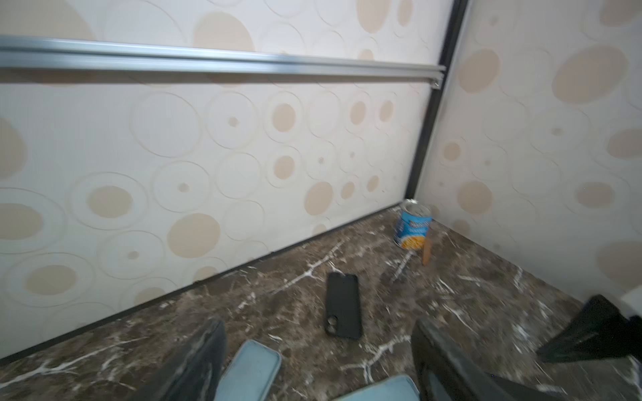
Compared with 50 millimeters, is the phone wider? Reply YES or NO. Answer: YES.
What should the robot do to move the phone at (342, 324) to where the light blue case at (246, 380) is? Give the distances along the camera's left/right, up/down and forward/back. Answer: 160 millimeters left, 39 millimeters down and 83 millimeters back.
